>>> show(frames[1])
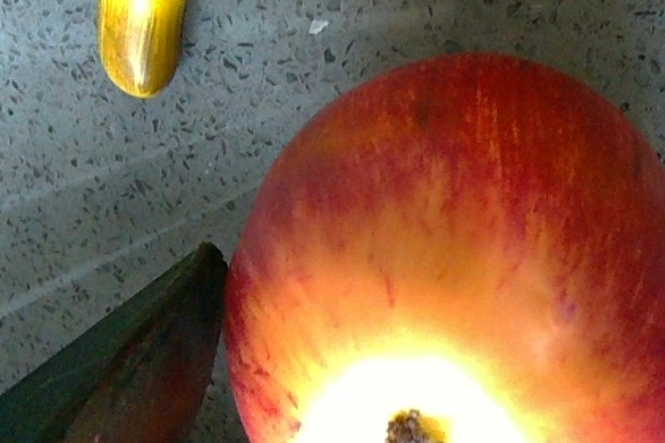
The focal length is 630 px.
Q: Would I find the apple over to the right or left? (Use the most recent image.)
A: right
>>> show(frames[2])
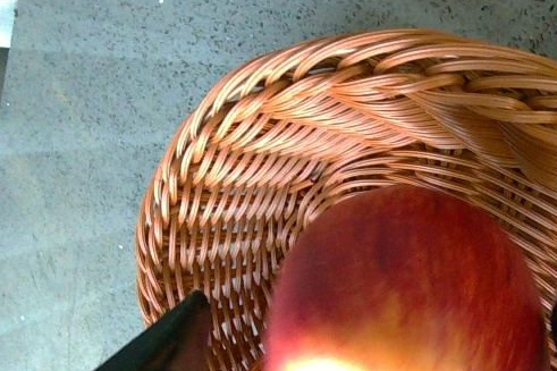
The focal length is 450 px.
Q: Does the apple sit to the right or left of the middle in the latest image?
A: right
